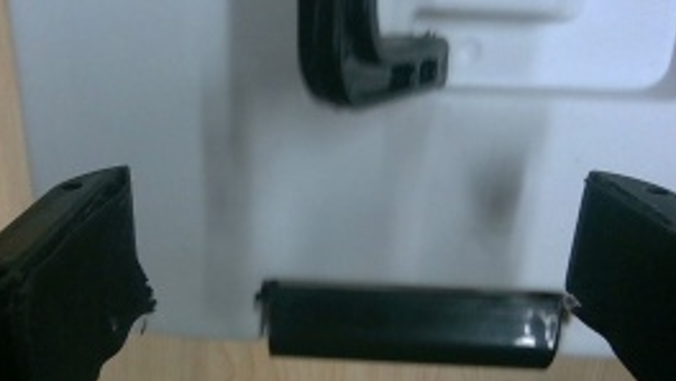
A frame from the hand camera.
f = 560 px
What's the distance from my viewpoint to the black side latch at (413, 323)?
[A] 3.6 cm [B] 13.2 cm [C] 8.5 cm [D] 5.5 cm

[B]

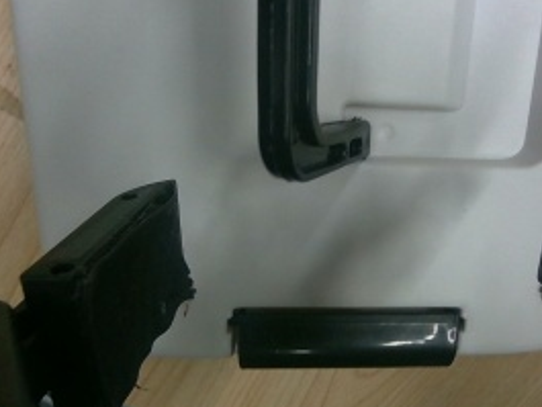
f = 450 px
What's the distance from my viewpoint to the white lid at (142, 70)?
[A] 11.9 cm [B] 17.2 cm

[A]

